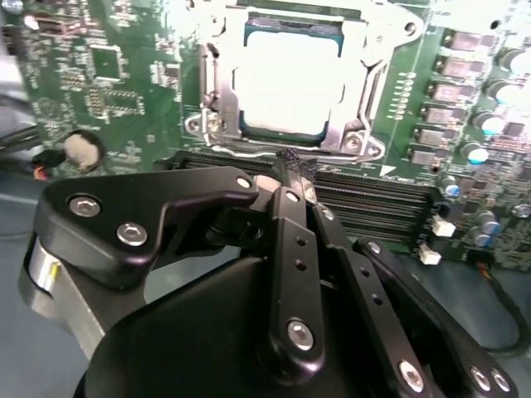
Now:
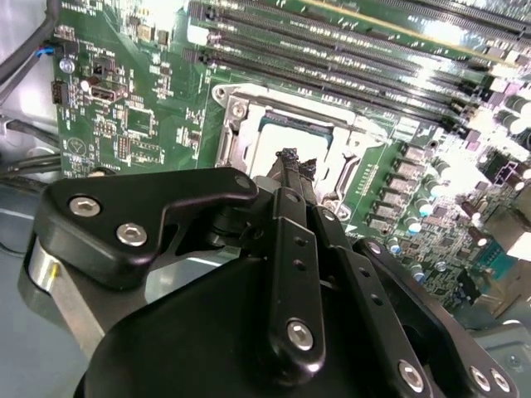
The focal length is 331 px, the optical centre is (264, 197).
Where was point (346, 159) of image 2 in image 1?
[367, 68]
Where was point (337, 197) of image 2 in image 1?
[362, 127]
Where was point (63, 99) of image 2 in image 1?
[19, 49]
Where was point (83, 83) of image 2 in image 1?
[28, 18]
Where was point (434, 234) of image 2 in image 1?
[507, 164]
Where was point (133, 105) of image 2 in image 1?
[94, 43]
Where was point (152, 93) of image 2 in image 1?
[111, 21]
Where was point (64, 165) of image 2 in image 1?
[41, 133]
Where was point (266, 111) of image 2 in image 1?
[250, 15]
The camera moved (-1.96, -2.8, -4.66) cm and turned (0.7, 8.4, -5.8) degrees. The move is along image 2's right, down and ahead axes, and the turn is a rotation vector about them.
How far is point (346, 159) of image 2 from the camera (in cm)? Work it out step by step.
In image 1: (367, 68)
Lens distortion: small
Without the rotation = (367, 68) rotated by (-0.7, -8.4, 5.8) degrees = (327, 85)
Parallax in y = 85 - 159 = -74 px
Pixels from centre = 85 - 197 = -112 px
Depth = (focal length × move down - pixels from centre × move ahead) / parallax = (331 × (-2.8) - (-112) × (-4.66)) / (-74) = (-926.8 - 521.92) / (-74) = -1448.72 / (-74) = 19.6 cm
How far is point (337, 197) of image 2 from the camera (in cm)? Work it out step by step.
In image 1: (362, 127)
Lens distortion: small
Without the rotation = (362, 127) rotated by (-0.7, -8.4, 5.8) degrees = (317, 141)
Parallax in y = 141 - 197 = -56 px
Pixels from centre = 141 - 197 = -56 px
Depth = (focal length × move down - pixels from centre × move ahead) / parallax = (331 × (-2.8) - (-56) × (-4.66)) / (-56) = (-926.8 - 260.96) / (-56) = -1187.76 / (-56) = 21.2 cm
